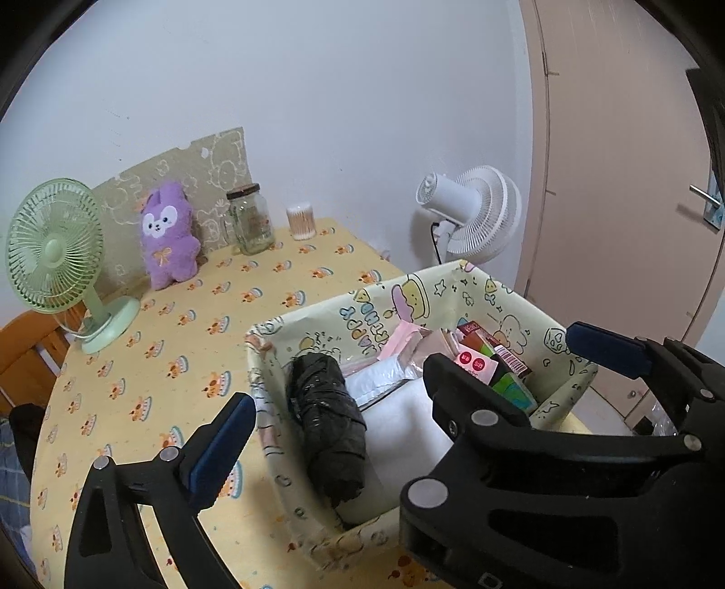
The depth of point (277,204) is 0.622 m.
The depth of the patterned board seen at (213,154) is 0.481 m.
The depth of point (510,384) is 0.157 m.
